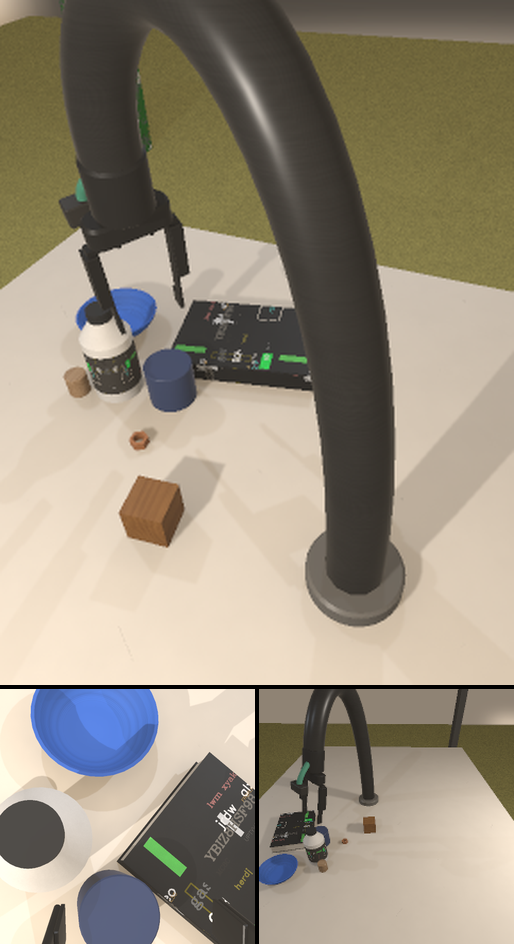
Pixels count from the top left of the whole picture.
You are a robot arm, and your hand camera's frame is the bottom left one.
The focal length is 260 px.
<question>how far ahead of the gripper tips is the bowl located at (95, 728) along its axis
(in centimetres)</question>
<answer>14.4 cm</answer>
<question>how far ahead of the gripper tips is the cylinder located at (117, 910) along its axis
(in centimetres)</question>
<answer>6.0 cm</answer>
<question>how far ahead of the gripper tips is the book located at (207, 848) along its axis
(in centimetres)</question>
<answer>10.3 cm</answer>
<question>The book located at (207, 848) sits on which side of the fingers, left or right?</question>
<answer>Right</answer>
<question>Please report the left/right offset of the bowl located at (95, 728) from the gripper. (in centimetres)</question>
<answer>Left 1.8 cm</answer>
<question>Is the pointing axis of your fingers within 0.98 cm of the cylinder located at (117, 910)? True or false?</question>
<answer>False</answer>
